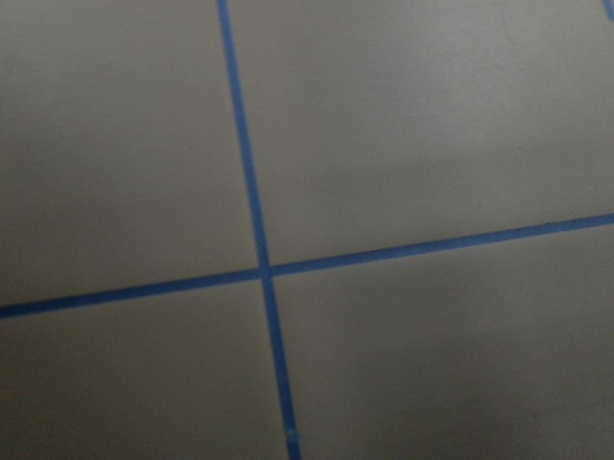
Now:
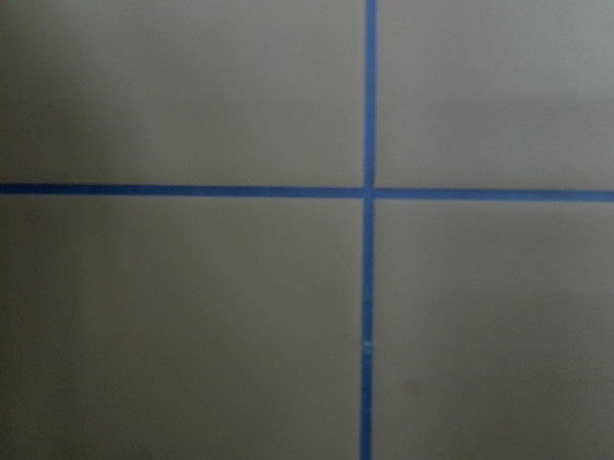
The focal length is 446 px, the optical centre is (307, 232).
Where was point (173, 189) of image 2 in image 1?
[52, 303]
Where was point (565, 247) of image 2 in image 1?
[457, 292]
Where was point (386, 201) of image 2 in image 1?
[284, 278]
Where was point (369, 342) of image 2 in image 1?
[293, 429]
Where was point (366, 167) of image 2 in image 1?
[259, 247]
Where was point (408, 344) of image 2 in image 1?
[333, 422]
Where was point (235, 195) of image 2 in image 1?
[124, 297]
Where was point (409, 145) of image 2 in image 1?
[296, 220]
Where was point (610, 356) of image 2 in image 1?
[524, 389]
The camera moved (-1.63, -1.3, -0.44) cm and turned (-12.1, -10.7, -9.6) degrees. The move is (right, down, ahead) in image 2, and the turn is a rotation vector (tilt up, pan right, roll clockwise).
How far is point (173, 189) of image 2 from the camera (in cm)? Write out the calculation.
In image 1: (52, 303)
Lens distortion: small
Corrected for the turn = (52, 303) rotated by (12.1, 10.7, 9.6) degrees = (153, 173)
Shift in x = 153 - 173 = -20 px
Pixels from centre = 153 - 307 = -154 px
Depth = (focal length · move right - pixels from centre · move ahead) / shift = (446 · (-1.63) - (-154) · (-0.44)) / (-20) = (-726.98 - 67.76) / (-20) = -794.74 / (-20) = 39.7 cm
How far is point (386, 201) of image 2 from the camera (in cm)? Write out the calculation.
In image 1: (284, 278)
Lens distortion: small
Corrected for the turn = (284, 278) rotated by (12.1, 10.7, 9.6) degrees = (368, 186)
Shift in x = 368 - 386 = -18 px
Pixels from centre = 368 - 307 = 61 px
Depth = (focal length · move right - pixels from centre · move ahead) / shift = (446 · (-1.63) - 61 · (-0.44)) / (-18) = (-726.98 - (-26.84)) / (-18) = -700.14 / (-18) = 38.9 cm
